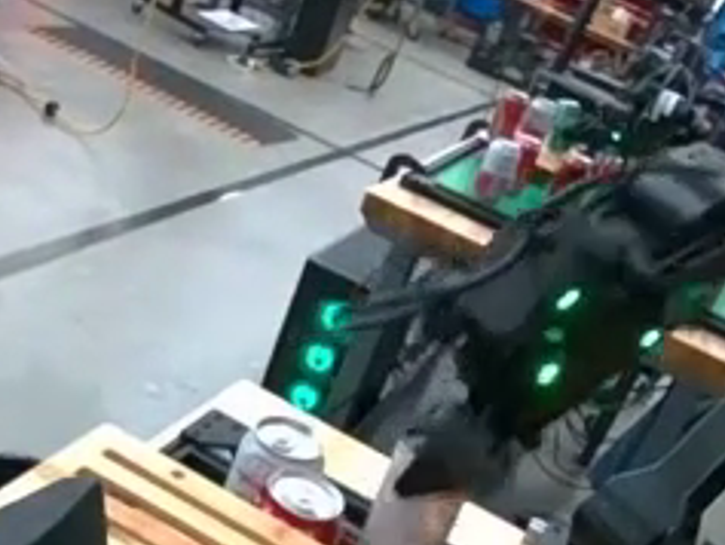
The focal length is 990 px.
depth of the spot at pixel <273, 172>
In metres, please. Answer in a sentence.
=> From the viewpoint of this photo, the spot at pixel <273, 172> is 4.53 meters away.
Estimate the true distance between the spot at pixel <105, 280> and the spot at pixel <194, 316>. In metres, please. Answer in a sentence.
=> The spot at pixel <105, 280> and the spot at pixel <194, 316> are 0.29 meters apart.
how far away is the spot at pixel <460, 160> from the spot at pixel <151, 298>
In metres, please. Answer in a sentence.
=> A straight line from the spot at pixel <151, 298> to the spot at pixel <460, 160> would be 1.23 meters long.
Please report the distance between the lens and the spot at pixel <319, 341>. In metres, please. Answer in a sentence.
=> Relative to the camera, the spot at pixel <319, 341> sits at a depth of 2.41 meters.
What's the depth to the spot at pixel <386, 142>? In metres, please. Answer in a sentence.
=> From where the picture was taken, the spot at pixel <386, 142> is about 5.40 meters away.
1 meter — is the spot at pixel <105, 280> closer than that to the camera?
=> No.
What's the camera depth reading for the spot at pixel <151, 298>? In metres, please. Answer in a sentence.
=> The picture puts the spot at pixel <151, 298> at a depth of 3.03 meters.
